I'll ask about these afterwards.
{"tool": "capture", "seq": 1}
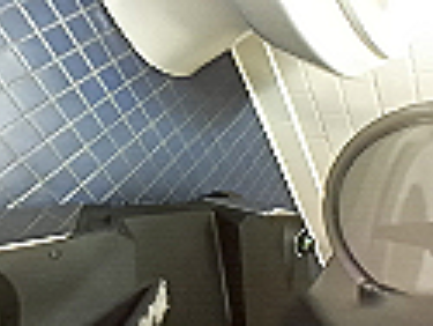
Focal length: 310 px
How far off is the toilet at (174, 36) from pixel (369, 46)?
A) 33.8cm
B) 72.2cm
A
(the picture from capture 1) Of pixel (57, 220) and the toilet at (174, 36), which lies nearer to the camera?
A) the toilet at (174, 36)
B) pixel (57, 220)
B
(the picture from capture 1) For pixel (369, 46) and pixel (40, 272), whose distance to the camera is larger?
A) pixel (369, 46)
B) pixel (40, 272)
A
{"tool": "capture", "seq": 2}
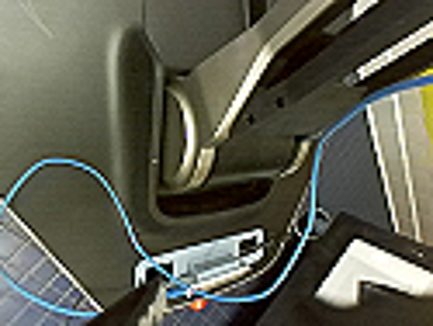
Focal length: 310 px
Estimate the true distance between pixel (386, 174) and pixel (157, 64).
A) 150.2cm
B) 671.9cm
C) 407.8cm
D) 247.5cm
A
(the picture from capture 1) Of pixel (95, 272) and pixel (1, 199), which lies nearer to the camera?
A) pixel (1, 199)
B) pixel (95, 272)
B
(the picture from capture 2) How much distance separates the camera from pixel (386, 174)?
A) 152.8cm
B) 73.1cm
A
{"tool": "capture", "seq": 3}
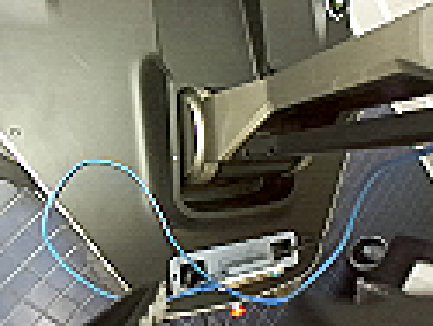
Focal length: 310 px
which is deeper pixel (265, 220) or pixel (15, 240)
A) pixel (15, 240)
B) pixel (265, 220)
A
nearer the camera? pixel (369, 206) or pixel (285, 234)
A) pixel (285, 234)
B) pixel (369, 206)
A
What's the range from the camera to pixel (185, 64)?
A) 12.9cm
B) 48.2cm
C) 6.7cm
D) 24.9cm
B
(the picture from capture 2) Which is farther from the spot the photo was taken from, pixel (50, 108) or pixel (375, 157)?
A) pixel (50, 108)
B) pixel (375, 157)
B
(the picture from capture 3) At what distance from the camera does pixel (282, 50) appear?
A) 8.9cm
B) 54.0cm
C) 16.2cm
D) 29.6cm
B
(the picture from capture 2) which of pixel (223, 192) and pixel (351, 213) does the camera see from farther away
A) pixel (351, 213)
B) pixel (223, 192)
A
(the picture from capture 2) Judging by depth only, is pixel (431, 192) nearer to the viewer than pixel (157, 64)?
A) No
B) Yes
A
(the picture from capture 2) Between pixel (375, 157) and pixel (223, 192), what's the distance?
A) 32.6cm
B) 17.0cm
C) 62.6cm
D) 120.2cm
D
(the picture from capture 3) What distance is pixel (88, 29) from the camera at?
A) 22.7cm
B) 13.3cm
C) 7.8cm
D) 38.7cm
D
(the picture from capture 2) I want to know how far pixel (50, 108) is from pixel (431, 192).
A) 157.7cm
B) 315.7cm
A
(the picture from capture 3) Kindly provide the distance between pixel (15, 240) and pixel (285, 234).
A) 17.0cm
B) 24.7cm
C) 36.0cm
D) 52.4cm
D
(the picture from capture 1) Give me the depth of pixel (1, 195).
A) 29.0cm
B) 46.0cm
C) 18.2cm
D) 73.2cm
B
